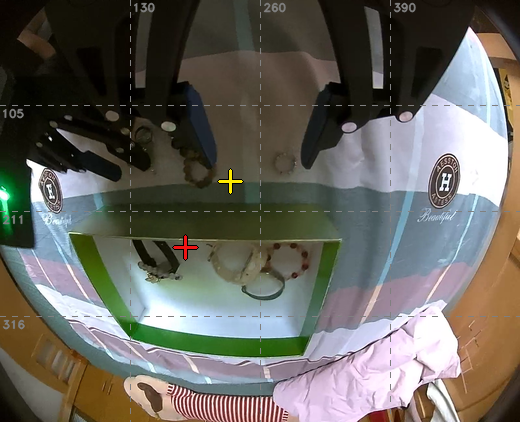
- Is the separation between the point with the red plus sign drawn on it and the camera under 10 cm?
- No.
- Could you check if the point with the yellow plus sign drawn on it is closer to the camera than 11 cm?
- No.
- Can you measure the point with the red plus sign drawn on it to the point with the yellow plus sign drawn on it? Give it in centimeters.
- ~10.1 cm.
